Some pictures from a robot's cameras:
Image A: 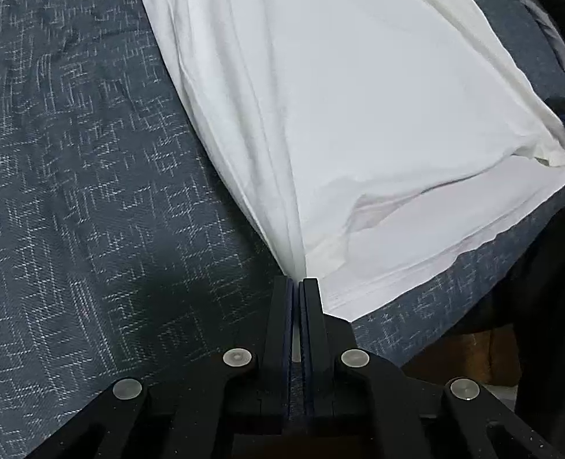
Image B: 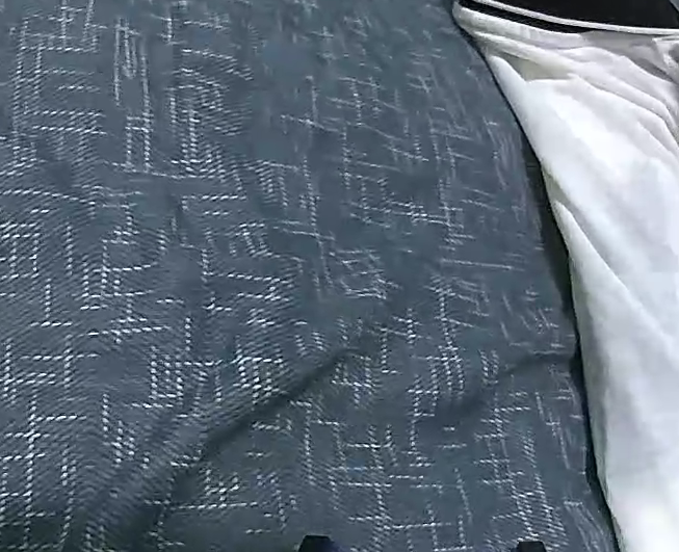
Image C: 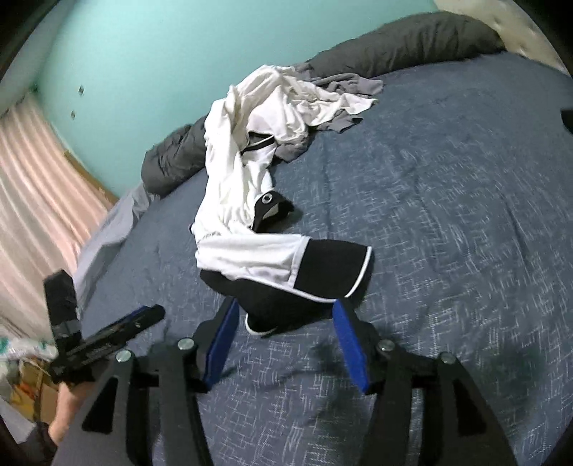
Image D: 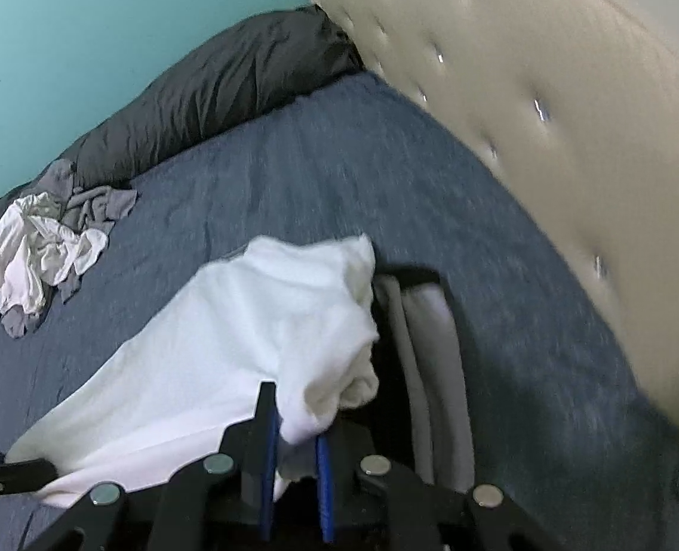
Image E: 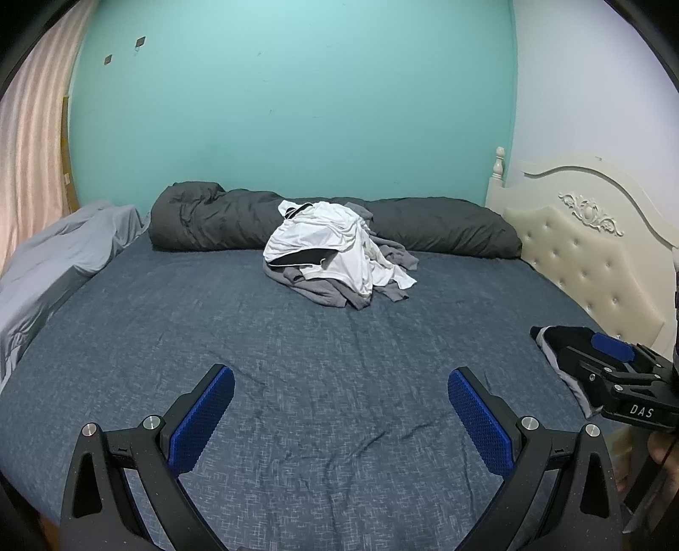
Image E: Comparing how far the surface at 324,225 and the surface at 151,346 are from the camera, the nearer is the surface at 151,346.
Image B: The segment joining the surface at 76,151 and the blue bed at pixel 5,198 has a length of 2.2 centimetres.
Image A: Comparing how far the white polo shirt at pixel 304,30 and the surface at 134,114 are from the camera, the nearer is the surface at 134,114.
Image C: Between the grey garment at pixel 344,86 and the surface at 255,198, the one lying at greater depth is the grey garment at pixel 344,86.
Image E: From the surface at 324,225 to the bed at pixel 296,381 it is 43.5 centimetres.
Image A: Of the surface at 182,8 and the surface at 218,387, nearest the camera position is the surface at 218,387.
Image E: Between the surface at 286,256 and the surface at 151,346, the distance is 43.9 centimetres.
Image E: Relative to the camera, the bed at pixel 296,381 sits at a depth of 46.5 centimetres.
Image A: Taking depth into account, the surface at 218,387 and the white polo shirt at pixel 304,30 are 25.5 centimetres apart.
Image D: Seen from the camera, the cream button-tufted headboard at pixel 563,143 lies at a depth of 23.1 centimetres.
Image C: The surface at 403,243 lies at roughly 18.3 centimetres from the camera.
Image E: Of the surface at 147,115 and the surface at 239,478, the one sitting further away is the surface at 147,115.
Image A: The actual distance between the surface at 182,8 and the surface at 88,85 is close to 8.4 centimetres.
